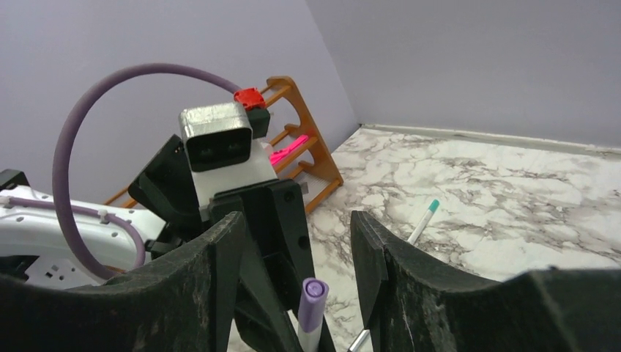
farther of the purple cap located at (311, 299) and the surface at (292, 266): The surface at (292, 266).
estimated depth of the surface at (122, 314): 0.05 meters.
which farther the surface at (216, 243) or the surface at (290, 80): The surface at (290, 80).
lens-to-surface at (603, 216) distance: 0.48 meters.
